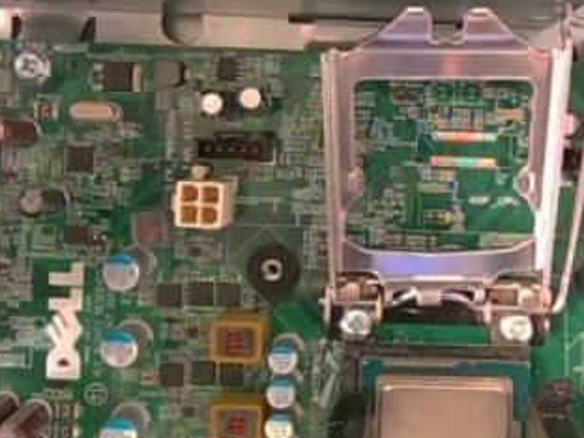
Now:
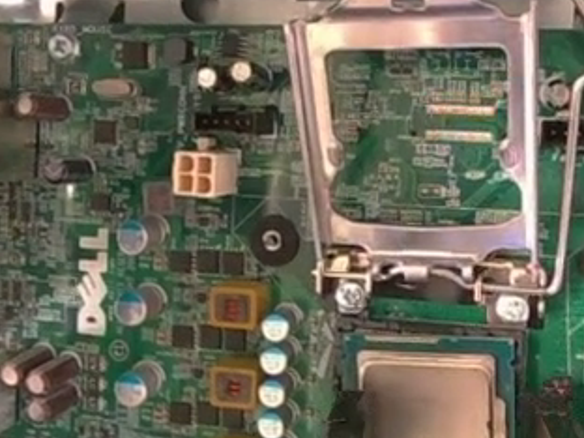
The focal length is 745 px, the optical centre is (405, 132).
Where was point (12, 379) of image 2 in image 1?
out of view
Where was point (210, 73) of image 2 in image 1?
[216, 99]
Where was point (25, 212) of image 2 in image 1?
out of view
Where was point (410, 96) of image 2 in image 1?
[416, 123]
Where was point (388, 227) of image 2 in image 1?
[400, 253]
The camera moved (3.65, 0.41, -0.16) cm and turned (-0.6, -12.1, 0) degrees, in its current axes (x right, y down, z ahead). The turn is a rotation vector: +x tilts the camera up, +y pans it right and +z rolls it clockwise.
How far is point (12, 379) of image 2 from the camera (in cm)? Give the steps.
Match in image 1: out of view, so can't triangulate
Depth ≈ 17.2 cm
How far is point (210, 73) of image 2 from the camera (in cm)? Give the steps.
Match in image 1: (216, 99)
Lens distortion: small
Corrected for the turn = (216, 99) rotated by (0.6, 12.1, 0) degrees = (377, 92)
Shift in x = 377 − 210 = 167 px
Pixels from centre = 377 − 405 = -28 px
Depth = (focal length × move right − pixels from centre × move ahead) ÷ shift = (745 × 3.65 − (-28) × (-0.16)) ÷ 167 = (2719.25 − 4.48) ÷ 167 = 2714.77 ÷ 167 = 16.3 cm
